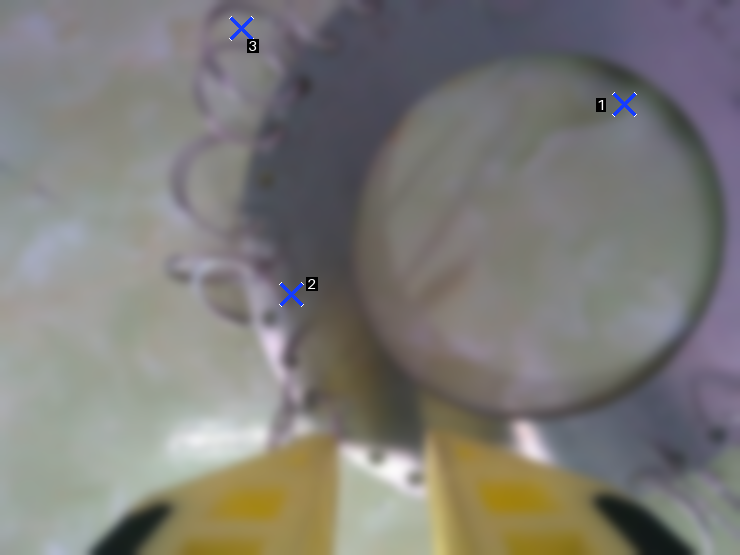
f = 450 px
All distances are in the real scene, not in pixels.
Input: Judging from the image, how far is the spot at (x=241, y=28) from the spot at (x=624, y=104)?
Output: 0.092m
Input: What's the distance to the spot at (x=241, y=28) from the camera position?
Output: 0.106m
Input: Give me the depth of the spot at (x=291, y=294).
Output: 0.114m
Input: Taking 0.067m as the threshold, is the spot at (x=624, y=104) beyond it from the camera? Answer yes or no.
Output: yes
